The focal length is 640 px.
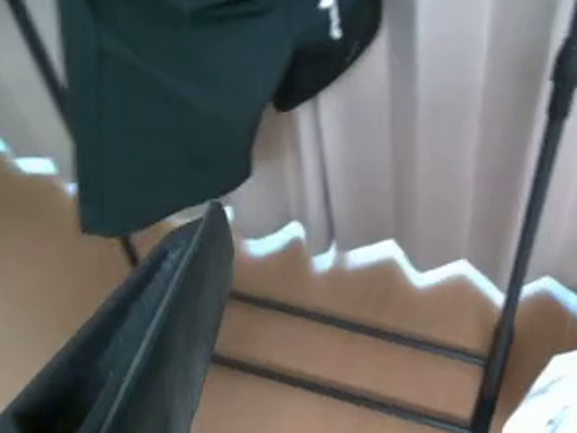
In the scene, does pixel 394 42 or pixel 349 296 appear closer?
pixel 394 42

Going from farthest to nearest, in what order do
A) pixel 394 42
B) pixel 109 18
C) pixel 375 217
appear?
pixel 375 217
pixel 394 42
pixel 109 18

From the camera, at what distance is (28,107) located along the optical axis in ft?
5.421

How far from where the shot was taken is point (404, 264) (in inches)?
58.82

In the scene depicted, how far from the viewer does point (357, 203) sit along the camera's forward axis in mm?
1394

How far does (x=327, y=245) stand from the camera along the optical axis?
1.486m

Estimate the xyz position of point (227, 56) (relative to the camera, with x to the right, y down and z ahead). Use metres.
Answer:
(-0.063, -0.176, 0.740)

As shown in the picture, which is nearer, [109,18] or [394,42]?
[109,18]

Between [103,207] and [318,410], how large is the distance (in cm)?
71.6

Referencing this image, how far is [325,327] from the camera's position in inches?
55.70

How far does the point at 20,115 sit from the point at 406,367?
3.655 feet

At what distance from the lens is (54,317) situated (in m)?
1.540

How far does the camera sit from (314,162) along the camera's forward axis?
1.296 m

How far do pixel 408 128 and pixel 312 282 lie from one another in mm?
485

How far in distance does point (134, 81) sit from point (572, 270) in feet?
3.351

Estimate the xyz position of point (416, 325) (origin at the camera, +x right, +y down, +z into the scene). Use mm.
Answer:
(287, 246, 1389)

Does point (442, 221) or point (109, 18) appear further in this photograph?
point (442, 221)

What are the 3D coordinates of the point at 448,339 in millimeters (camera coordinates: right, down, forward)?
(351, 273, 1353)

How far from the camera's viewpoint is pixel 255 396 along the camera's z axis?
52.23 inches

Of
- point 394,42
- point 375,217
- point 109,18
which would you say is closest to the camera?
point 109,18

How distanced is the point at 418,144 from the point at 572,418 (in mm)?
572

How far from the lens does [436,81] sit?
1076mm

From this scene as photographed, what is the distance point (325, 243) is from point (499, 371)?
52.1cm
